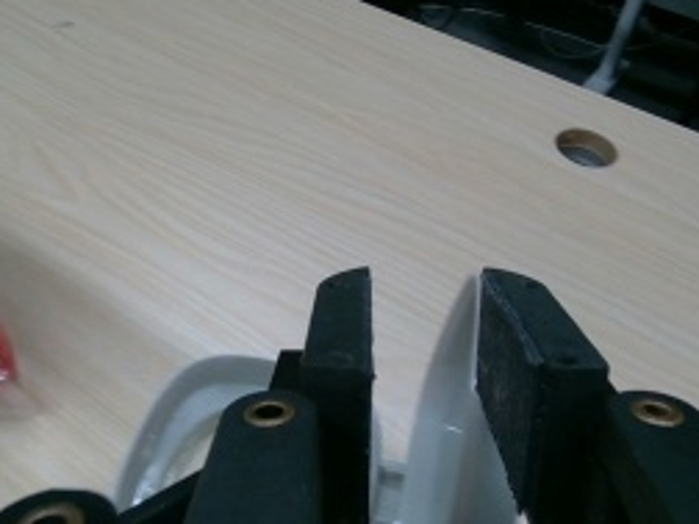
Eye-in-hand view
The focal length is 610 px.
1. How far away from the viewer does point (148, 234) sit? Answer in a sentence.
Point (148, 234) lies at roughly 380 millimeters from the camera.
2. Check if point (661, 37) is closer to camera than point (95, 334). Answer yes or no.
no
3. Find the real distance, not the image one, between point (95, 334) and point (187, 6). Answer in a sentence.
The distance from point (95, 334) to point (187, 6) is 373 millimeters.
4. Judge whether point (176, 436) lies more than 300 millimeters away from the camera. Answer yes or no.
no
